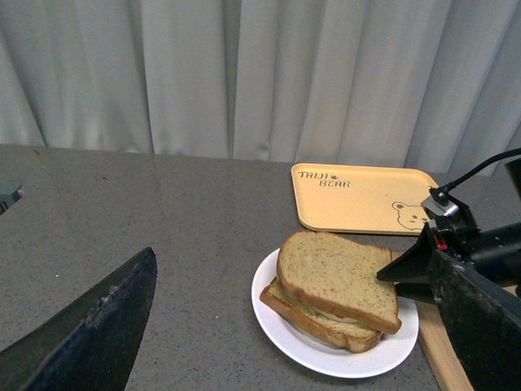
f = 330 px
**Question:** What distance along the pointing axis separates the jaws from the plate near (328, 360)? Roughly is fine.
**Answer:** 13 centimetres

**Question:** Which direction, left or right, aligns the end effector with the plate near (328, 360)?
**Answer:** right

**Question:** Teleop check: in the wrist view, should I jog up or down to line up with the plate near (328, 360), and how far? Roughly is fine.
**Answer:** down: 24 centimetres

